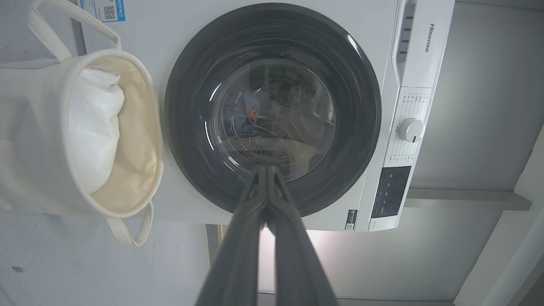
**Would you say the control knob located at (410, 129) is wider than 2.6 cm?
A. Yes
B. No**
A

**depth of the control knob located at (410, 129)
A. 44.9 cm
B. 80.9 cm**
A

